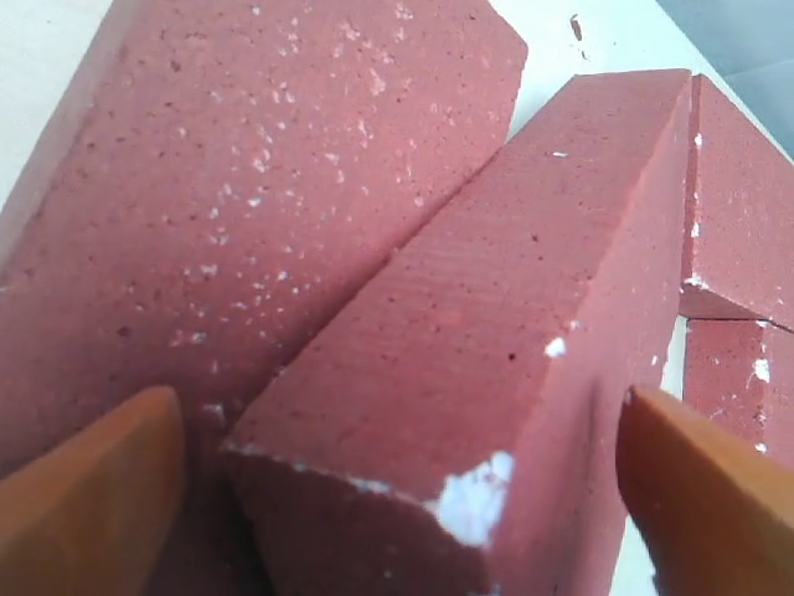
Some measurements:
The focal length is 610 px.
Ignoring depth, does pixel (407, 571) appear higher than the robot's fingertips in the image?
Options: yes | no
no
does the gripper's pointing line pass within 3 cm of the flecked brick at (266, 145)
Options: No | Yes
No
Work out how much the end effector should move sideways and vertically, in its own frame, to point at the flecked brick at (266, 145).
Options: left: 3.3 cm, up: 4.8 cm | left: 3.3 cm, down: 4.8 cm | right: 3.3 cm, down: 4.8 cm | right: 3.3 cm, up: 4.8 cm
left: 3.3 cm, up: 4.8 cm
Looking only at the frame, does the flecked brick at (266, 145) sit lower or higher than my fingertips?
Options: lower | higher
higher
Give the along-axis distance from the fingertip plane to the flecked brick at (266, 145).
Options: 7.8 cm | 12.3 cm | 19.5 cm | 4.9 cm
4.9 cm
